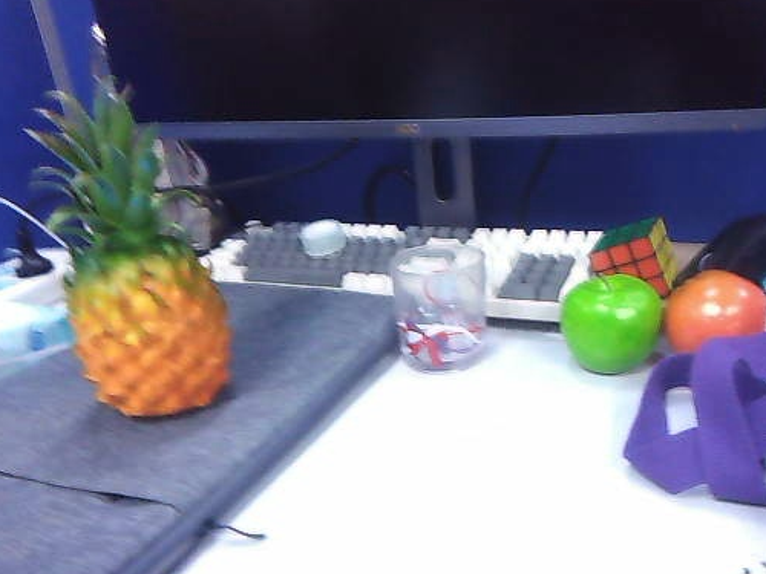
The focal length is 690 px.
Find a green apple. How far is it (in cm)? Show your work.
Pixel: (612, 313)
Endpoints: (561, 323), (661, 323)
Span in pixels = 661 - 561 = 100 px
True span ~ 7.6 cm
Depth = focal length * true span / span in pixels = 690 * 7.6 / 100 = 52.4 cm
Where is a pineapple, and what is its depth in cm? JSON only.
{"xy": [147, 314], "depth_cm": 46.2}
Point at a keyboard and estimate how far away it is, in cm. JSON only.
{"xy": [533, 267], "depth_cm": 66.1}
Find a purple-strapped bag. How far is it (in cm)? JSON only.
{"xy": [751, 420], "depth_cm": 39.9}
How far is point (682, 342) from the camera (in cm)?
52.3
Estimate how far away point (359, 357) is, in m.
0.564
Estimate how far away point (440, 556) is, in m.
0.386
